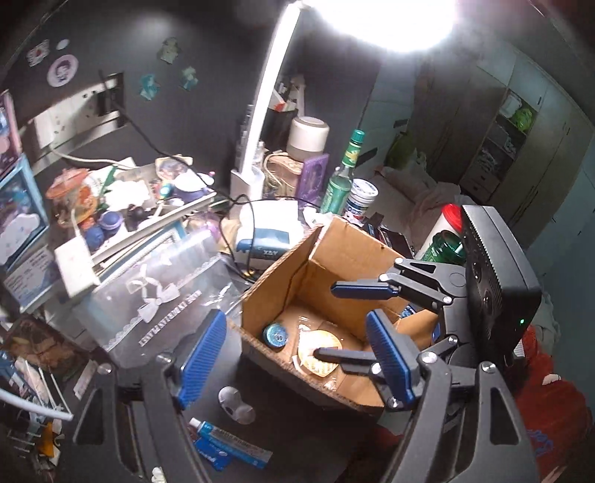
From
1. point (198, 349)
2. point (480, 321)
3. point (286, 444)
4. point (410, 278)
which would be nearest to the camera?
point (198, 349)

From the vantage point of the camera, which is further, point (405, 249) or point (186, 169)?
point (405, 249)

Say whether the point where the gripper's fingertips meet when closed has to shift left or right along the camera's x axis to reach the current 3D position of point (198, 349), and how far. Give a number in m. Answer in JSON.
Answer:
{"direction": "left", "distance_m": 0.042}

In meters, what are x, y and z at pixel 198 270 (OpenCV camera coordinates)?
(-0.143, 0.028, 0.308)

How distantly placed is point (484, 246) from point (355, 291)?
12.1cm

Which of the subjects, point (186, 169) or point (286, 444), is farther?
point (186, 169)

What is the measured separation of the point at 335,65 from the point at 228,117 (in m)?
0.285

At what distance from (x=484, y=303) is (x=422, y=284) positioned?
0.087 m

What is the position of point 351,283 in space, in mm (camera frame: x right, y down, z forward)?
(50, 30, 202)

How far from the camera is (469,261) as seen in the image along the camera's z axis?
0.134 meters

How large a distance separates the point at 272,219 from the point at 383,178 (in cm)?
101.8

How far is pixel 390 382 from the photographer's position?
0.082 metres

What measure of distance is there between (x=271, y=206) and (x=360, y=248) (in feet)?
0.617

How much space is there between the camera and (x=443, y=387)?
5.9 cm

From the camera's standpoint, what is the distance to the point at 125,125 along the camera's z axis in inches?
10.29

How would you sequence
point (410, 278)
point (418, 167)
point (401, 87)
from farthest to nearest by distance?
point (418, 167), point (401, 87), point (410, 278)

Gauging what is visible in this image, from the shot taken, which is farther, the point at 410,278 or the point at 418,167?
the point at 418,167

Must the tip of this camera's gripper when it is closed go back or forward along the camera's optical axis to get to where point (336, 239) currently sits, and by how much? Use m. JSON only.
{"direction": "forward", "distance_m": 0.173}

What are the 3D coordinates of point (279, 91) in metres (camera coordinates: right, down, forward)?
(-0.040, -0.373, 0.440)

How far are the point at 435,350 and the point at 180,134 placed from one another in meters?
0.507

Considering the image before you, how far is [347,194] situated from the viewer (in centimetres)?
46.1

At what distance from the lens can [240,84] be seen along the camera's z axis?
15.40 inches

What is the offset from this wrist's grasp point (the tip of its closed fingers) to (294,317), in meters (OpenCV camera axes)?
(-0.003, 0.076, 0.236)

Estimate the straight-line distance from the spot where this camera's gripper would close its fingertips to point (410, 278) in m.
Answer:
0.131

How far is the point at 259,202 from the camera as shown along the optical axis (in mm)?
400

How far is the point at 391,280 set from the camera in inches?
7.60

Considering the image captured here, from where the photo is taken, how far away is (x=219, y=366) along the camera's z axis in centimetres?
29.8
